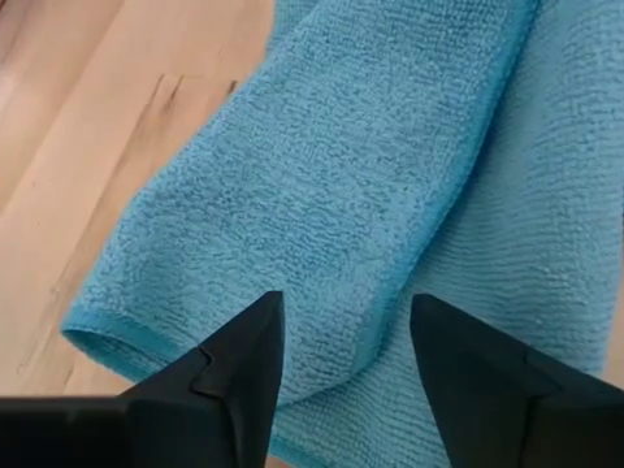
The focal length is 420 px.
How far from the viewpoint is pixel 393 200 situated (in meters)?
0.135

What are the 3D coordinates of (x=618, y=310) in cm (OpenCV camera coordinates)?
(9.1, 2.3, 12.3)

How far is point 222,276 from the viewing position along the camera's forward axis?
0.443 feet

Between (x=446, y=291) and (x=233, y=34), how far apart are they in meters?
0.154

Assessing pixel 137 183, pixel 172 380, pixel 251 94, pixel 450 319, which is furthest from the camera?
pixel 137 183

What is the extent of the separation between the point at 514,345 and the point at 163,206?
0.351 feet

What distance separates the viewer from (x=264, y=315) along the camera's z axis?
0.088 m

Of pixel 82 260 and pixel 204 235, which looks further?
pixel 82 260

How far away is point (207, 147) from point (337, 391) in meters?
0.089

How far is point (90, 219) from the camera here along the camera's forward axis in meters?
0.171

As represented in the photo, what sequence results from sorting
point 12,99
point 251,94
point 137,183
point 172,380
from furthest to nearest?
point 12,99 → point 137,183 → point 251,94 → point 172,380

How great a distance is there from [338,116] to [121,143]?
0.101 meters

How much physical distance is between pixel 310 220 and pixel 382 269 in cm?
2.8

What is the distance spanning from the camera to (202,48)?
0.199 metres

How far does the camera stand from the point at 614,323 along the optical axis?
122mm

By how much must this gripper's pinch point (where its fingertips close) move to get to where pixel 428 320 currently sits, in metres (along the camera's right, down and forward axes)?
(0.015, -0.001, -0.017)

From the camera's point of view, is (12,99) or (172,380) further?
(12,99)

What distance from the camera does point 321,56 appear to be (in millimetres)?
148

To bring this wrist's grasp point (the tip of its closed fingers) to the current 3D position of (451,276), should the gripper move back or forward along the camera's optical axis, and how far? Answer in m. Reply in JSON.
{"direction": "forward", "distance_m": 0.020}

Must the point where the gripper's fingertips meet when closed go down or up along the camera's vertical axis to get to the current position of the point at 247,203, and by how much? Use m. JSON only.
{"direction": "up", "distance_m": 0.030}

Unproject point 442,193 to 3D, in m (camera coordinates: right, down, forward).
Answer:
(0.041, -0.013, 0.133)

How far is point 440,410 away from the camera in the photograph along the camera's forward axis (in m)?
0.088

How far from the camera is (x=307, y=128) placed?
0.144 meters

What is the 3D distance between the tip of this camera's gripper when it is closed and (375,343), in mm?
23

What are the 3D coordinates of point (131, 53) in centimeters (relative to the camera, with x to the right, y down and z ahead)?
(-8.9, -8.8, 20.7)

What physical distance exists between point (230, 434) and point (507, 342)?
0.166ft

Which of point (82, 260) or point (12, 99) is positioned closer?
point (82, 260)
